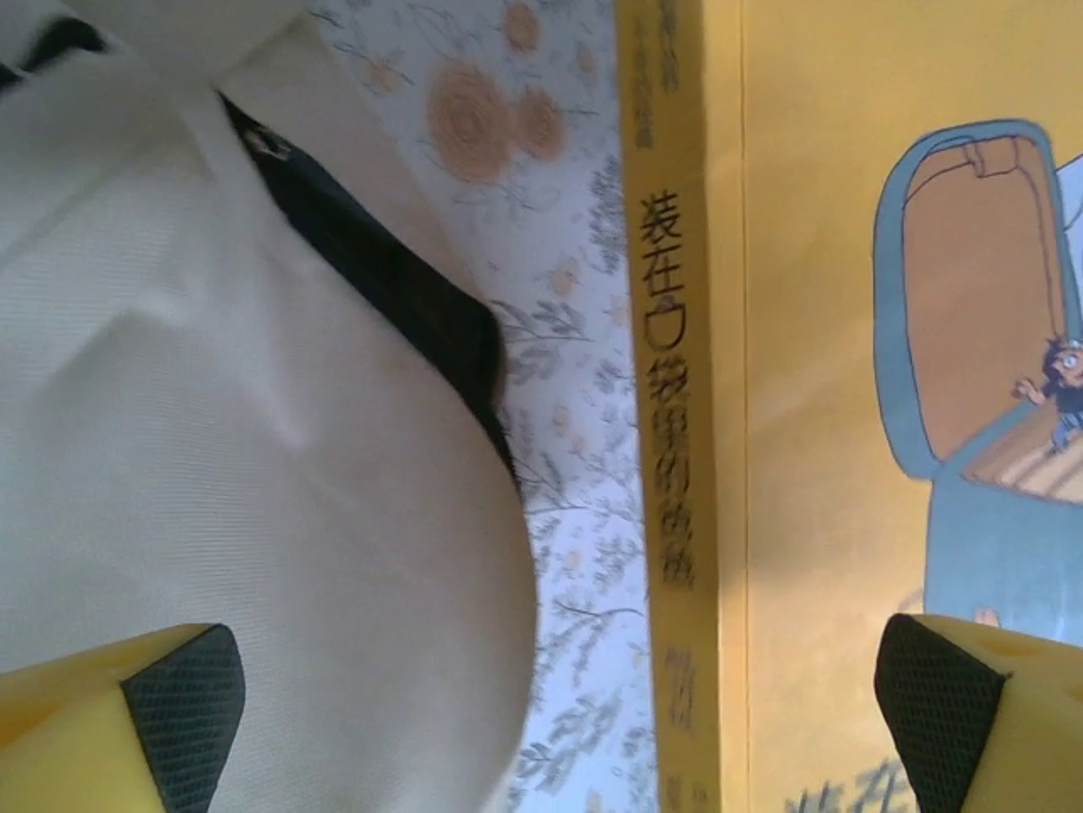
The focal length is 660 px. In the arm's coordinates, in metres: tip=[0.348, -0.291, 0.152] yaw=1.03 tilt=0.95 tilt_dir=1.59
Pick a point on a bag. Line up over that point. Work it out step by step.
Bag: pixel (239, 449)
Going straight down, the gripper lands at: (276, 562)
Offset right in the image ≈ -0.004 m
Offset up in the image ≈ 0.026 m
Image right, in the arm's axes = (cos(yaw), sin(yaw)) = (cos(1.03), sin(1.03)) = (0.515, 0.857)
Image up, in the arm's axes = (-sin(yaw), cos(yaw)) = (-0.857, 0.515)
Move = offset right × image right + offset up × image up = -0.004 × (0.515, 0.857) + 0.026 × (-0.857, 0.515) = (-0.024, 0.010) m
Target = tip + move = (0.348, -0.291) + (-0.024, 0.010) = (0.324, -0.281) m
Distance to move = √((-0.024)² + 0.010²) = 0.026 m
Lined up already (within 0.02 m)? 0.026 ≥ 0.02, so no
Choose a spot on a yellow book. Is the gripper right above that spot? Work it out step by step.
Yellow book: pixel (855, 173)
Going straight down, the gripper lands at: (276, 562)
Offset right in the image ≈ 0.030 m
Offset up in the image ≈ 0.068 m
Image right, in the arm's axes = (cos(yaw), sin(yaw)) = (cos(1.03), sin(1.03)) = (0.515, 0.857)
Image up, in the arm's axes = (-sin(yaw), cos(yaw)) = (-0.857, 0.515)
Move = offset right × image right + offset up × image up = 0.030 × (0.515, 0.857) + 0.068 × (-0.857, 0.515) = (-0.043, 0.061) m
Target = tip + move = (0.348, -0.291) + (-0.043, 0.061) = (0.305, -0.230) m
Distance to move = √((-0.043)² + 0.061²) = 0.075 m
Lined up (within 0.02 m)? 0.075 ≥ 0.02, so no
